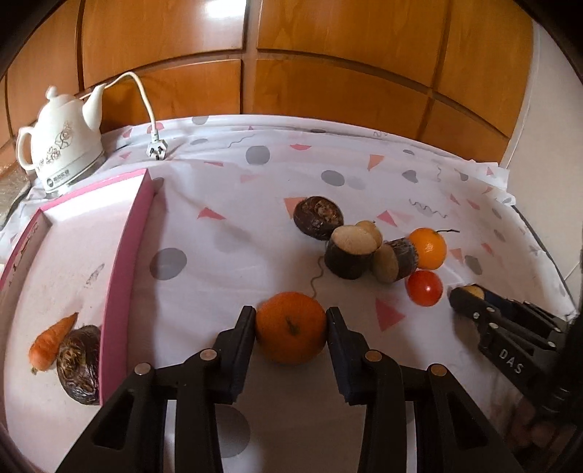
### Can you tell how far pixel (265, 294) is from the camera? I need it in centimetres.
14.4

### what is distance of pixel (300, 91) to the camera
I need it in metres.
0.331

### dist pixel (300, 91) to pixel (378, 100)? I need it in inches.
6.2

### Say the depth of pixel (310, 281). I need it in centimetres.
15.6

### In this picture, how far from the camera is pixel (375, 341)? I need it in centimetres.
12.9

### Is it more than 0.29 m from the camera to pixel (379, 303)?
No

